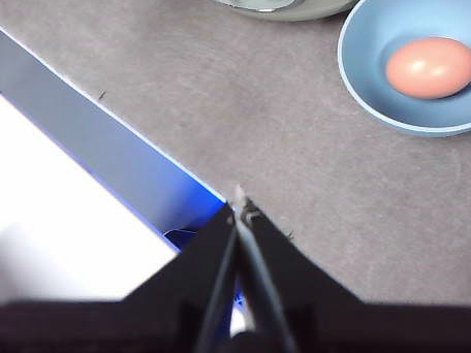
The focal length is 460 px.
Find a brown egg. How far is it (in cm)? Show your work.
Location: (430, 67)
Edge pixels: (431, 37), (431, 98)
Apparent size = 98 − 37 = 61 px
True size ≈ 4.3 cm
Depth = focal length × true size ÷ apparent size = 460 × 4.3 ÷ 61 = 32.4 cm
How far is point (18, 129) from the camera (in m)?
0.46
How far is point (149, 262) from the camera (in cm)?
37.2
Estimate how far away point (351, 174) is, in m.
0.35
